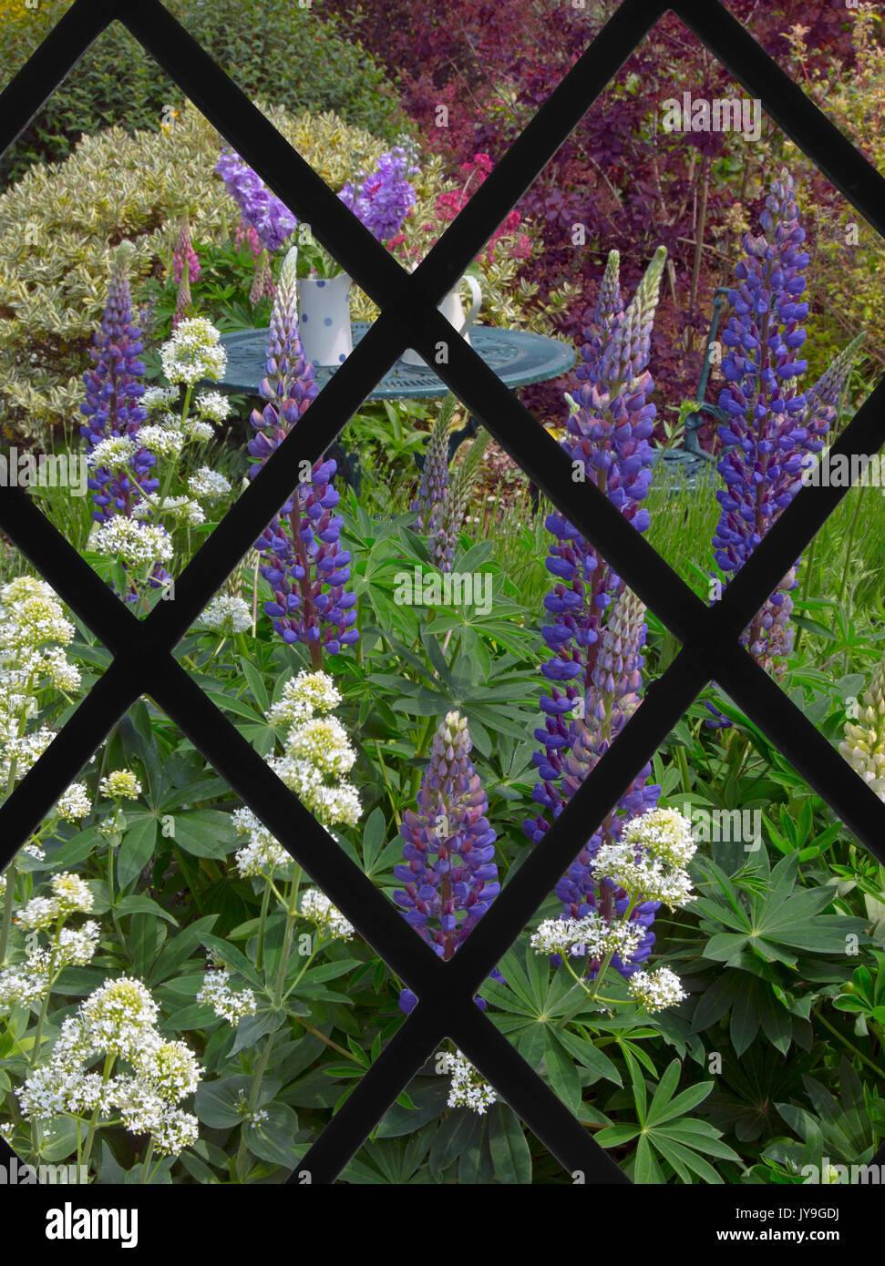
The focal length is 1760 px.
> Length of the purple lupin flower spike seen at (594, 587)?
about 2.0 ft
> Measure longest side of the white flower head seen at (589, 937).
about 0.3 ft
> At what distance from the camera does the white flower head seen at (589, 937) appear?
about 4.7 ft
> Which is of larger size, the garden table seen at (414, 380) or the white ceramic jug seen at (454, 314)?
the garden table
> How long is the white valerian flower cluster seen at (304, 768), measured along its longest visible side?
about 0.5 ft
